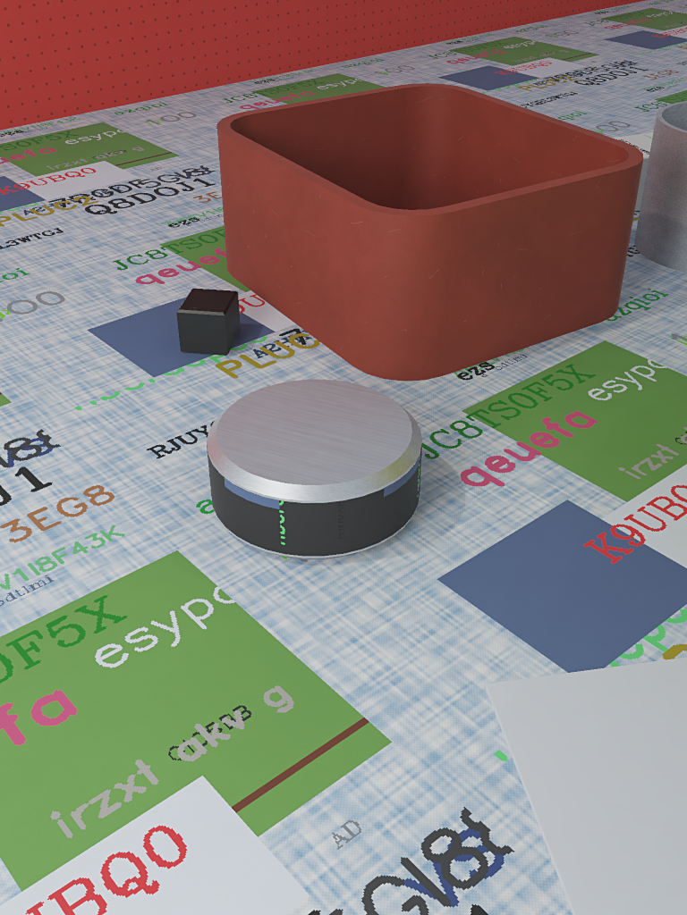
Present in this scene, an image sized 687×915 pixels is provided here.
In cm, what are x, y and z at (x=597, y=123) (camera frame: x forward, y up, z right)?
(85.8, 28.8, 22.0)

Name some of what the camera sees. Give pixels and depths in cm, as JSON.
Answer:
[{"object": "block", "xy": [208, 322], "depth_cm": 50.3}, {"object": "bin", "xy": [434, 260], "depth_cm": 45.8}]

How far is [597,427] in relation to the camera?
457 mm

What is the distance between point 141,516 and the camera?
40.1 centimetres

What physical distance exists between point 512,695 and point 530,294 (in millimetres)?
245

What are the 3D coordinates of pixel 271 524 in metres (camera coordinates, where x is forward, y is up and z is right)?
(0.369, -0.025, -0.027)

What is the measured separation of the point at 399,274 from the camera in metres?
0.461

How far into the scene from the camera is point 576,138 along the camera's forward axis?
0.552m

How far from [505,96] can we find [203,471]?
2.126 feet

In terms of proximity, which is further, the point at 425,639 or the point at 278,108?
the point at 278,108

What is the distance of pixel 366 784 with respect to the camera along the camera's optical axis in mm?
295

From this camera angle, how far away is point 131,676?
1.083 ft

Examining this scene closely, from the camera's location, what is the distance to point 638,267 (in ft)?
1.988

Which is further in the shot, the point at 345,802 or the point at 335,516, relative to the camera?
the point at 335,516

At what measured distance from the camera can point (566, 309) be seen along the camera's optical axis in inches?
20.62

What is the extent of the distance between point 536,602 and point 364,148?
1.227 feet

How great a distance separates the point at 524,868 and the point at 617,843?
0.027 metres

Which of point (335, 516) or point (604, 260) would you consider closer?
point (335, 516)
